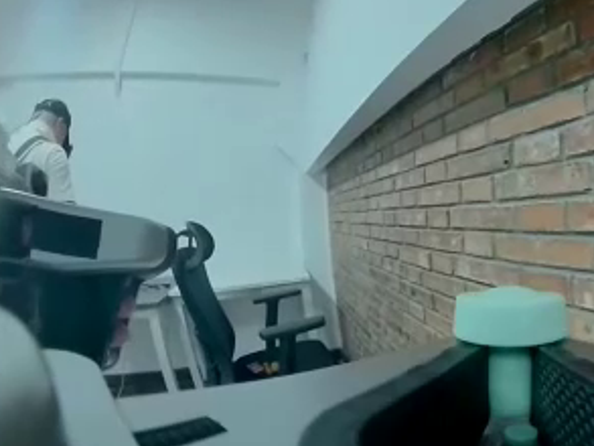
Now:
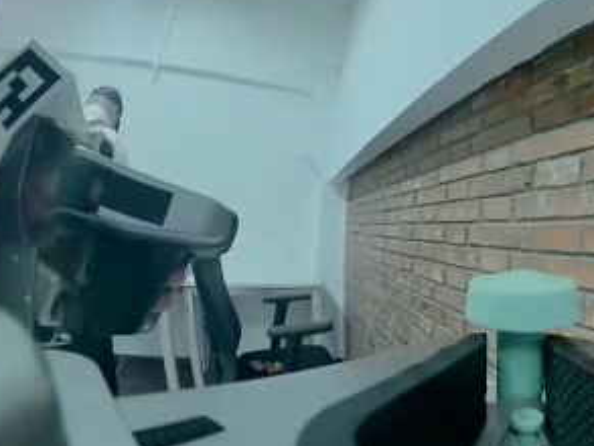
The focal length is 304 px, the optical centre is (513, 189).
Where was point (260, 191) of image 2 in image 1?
[237, 190]
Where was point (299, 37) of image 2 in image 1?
[261, 25]
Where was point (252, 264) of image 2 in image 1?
[239, 265]
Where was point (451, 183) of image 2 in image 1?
[428, 165]
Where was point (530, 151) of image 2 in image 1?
[506, 127]
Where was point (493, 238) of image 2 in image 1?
[476, 220]
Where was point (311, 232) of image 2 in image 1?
[294, 225]
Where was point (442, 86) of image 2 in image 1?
[409, 64]
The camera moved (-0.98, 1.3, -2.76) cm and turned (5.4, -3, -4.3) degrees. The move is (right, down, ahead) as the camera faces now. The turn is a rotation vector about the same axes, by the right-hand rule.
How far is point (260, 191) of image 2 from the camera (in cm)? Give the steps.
Same point in image 1: (237, 190)
Lens distortion: too large to triangulate
Estimated depth: about 173.6 cm
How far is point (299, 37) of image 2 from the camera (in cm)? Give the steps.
Same point in image 1: (261, 25)
Lens distortion: too large to triangulate
Estimated depth: about 201.7 cm
